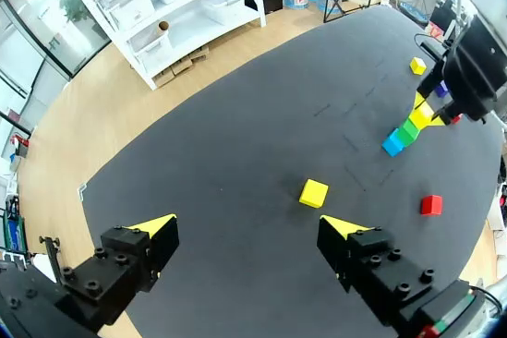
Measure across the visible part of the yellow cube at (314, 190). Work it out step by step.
Actual size ≈ 3.2 cm
Edges: (309, 205), (318, 182)
Size in the image = √((318 − 309)² + (205 − 182)²) = 25 px
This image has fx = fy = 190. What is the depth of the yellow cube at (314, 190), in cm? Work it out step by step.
Depth = focal length × actual size ÷ size in the image = 190 × 3.2 ÷ 25 = 24.3 cm
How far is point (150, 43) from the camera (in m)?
1.092
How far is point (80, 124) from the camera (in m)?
1.468
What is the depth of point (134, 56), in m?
1.098
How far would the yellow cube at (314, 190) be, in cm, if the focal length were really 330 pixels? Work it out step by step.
Depth = focal length × actual size ÷ size in the image = 330 × 3.2 ÷ 25 = 42.2 cm
